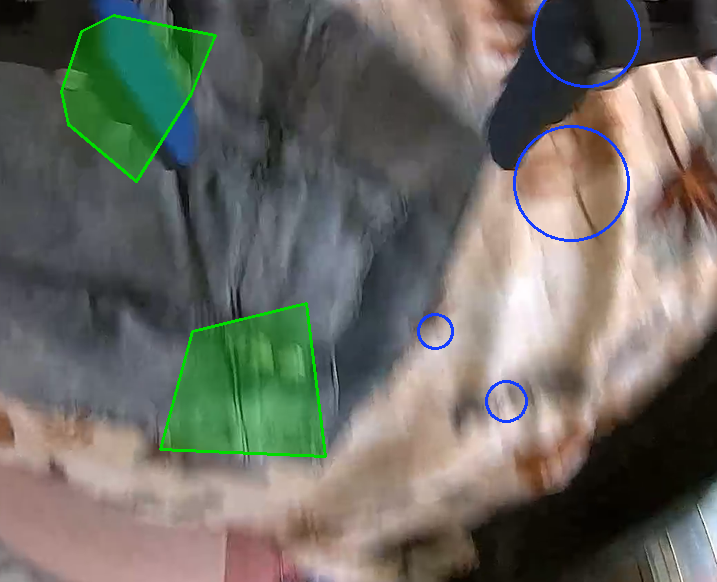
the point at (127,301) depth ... 22.9 centimetres
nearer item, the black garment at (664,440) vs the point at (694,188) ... The point at (694,188)
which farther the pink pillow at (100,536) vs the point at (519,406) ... The pink pillow at (100,536)
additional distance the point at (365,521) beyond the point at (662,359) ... 16.9 centimetres
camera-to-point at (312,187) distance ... 18.5 centimetres
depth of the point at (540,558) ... 38.5 centimetres
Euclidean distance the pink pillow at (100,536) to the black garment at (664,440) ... 73.0 centimetres
